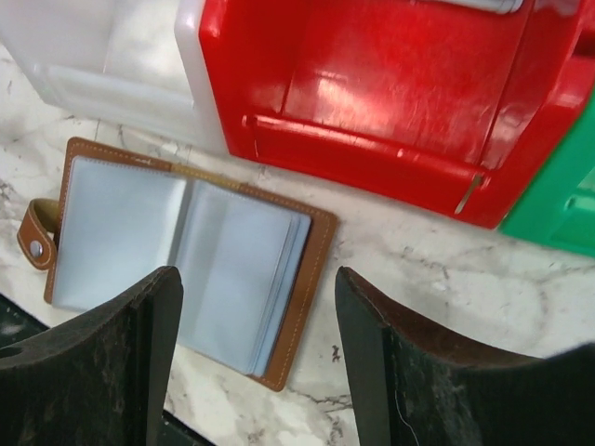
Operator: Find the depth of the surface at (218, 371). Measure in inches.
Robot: Approx. 9.4 inches
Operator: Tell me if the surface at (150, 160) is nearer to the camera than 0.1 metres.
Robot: No
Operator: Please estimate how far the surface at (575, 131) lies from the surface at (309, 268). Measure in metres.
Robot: Approx. 0.131 metres
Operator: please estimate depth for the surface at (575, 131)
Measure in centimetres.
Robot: Approx. 11.6 centimetres
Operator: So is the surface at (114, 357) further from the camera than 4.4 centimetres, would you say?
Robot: Yes
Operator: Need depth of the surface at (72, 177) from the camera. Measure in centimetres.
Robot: Approx. 22.4 centimetres
